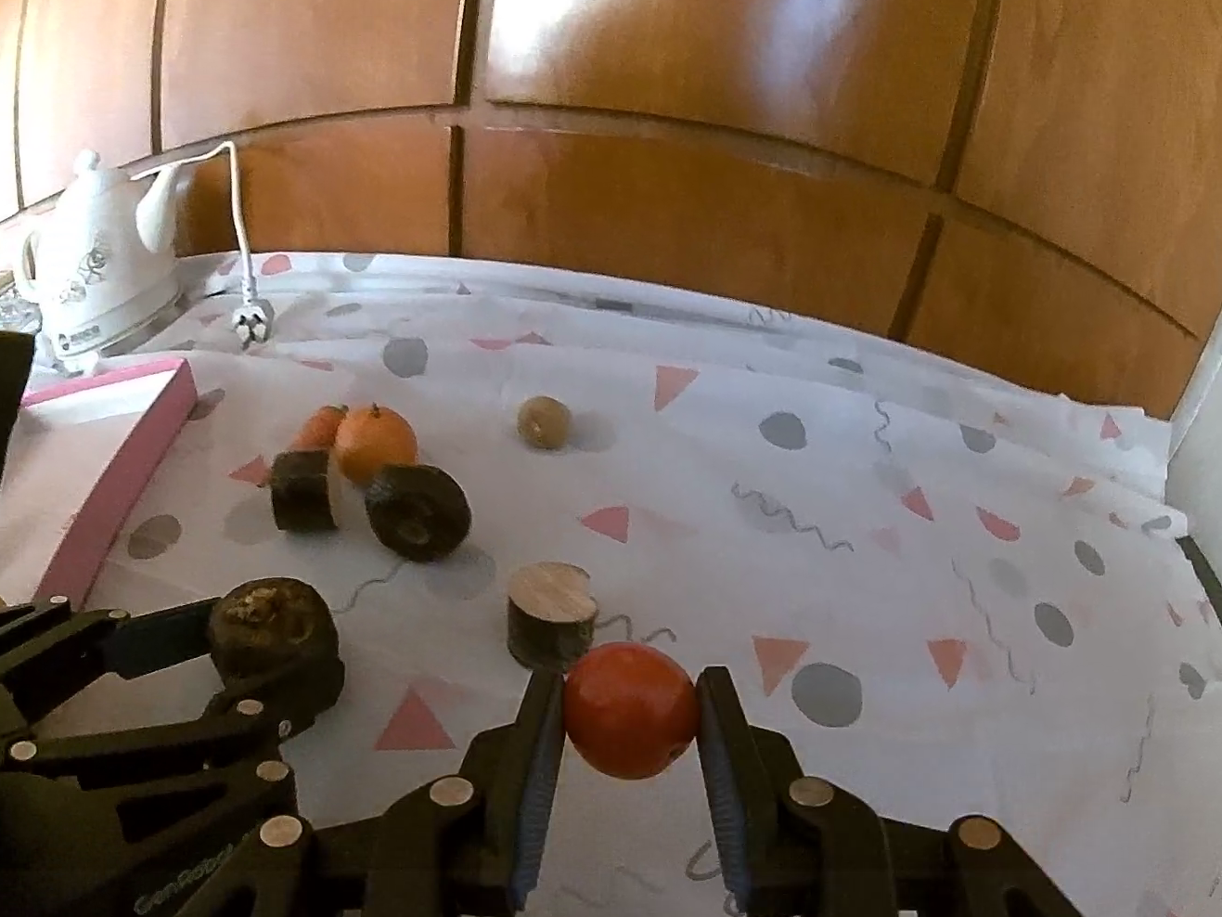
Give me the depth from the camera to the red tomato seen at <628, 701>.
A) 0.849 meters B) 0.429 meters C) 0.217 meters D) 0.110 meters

D

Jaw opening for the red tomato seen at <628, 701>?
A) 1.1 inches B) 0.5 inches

A

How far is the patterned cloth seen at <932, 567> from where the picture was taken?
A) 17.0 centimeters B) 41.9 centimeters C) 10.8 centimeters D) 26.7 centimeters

D

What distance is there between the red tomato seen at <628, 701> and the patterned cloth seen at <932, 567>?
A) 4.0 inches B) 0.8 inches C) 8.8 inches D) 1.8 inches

C

